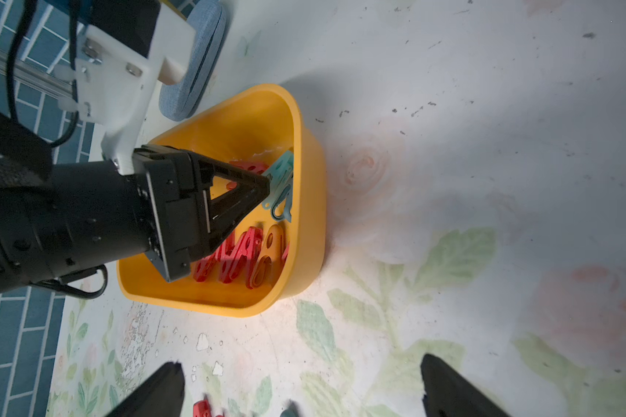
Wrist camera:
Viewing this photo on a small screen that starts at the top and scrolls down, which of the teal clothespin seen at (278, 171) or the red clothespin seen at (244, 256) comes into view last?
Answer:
the red clothespin
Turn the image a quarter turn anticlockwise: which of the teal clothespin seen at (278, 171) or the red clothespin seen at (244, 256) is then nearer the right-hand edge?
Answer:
the red clothespin
